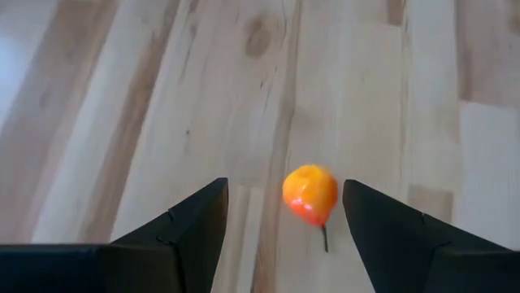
the small round orange fruit, width
In inches, please. Digits only.
=> 1.2
